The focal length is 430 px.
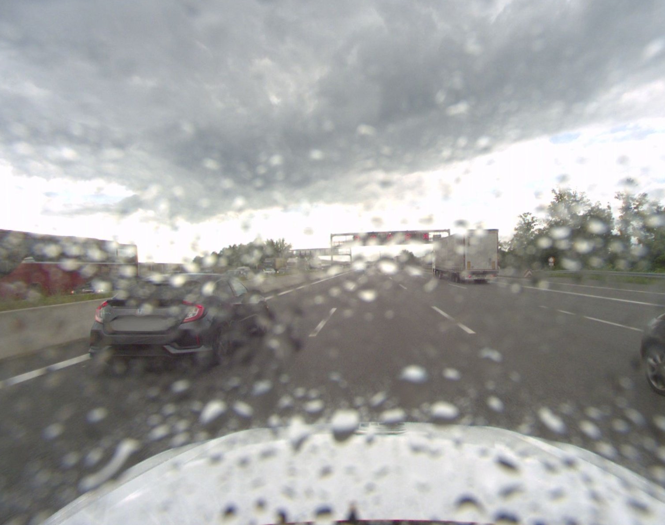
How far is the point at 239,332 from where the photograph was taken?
303 inches

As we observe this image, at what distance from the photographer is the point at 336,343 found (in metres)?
8.37

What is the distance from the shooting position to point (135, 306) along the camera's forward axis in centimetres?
488

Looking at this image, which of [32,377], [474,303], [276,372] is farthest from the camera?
[474,303]

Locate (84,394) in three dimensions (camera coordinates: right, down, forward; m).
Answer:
(-2.44, 1.30, 4.46)

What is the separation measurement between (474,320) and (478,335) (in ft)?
7.86

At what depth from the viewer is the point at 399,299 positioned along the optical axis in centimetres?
1844

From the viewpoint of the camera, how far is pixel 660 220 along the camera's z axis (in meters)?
42.0

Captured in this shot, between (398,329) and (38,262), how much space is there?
65.5 ft

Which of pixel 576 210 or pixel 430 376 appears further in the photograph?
pixel 576 210

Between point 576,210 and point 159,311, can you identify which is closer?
point 159,311

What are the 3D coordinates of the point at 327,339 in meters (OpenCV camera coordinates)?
(-0.07, 1.57, 8.77)

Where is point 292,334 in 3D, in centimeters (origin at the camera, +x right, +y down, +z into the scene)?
(-86, 159, 963)

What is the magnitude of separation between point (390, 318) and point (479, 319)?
2441 millimetres

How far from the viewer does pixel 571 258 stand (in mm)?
60878

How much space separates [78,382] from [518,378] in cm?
509

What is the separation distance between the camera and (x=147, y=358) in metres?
4.69

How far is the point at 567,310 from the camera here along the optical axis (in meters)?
13.1

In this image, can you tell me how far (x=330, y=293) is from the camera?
23.1 meters

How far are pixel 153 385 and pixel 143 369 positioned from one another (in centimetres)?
20

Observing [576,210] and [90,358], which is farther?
[576,210]

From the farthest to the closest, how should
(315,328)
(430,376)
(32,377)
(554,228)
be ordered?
1. (554,228)
2. (315,328)
3. (430,376)
4. (32,377)

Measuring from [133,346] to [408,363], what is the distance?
3784 millimetres
